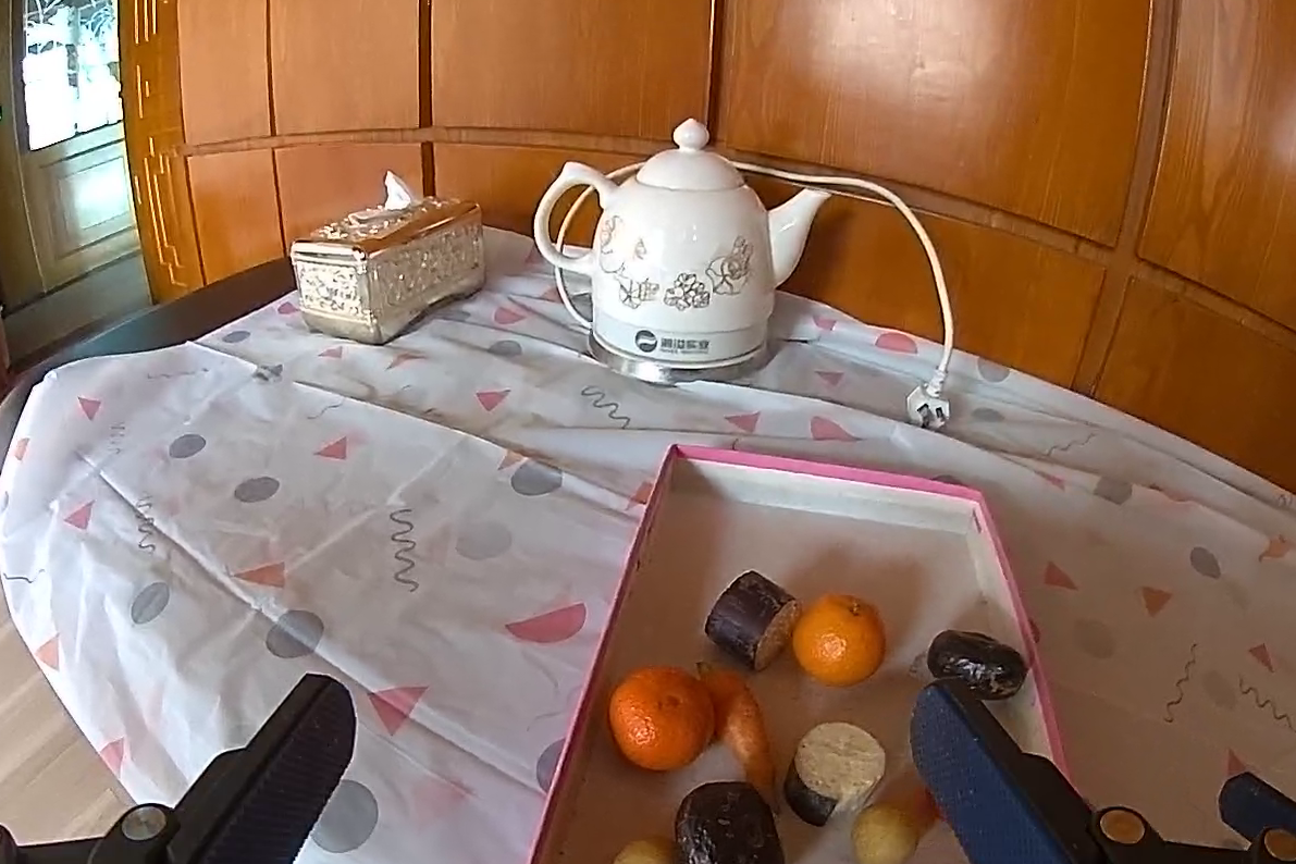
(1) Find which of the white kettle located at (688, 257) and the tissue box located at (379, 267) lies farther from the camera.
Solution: The tissue box.
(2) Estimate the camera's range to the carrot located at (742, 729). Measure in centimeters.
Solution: 23.6 cm.
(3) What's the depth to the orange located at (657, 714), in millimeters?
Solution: 221 mm.
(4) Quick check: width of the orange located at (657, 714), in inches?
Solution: 1.5 in.
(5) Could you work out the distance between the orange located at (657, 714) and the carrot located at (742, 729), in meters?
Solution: 0.038 m.
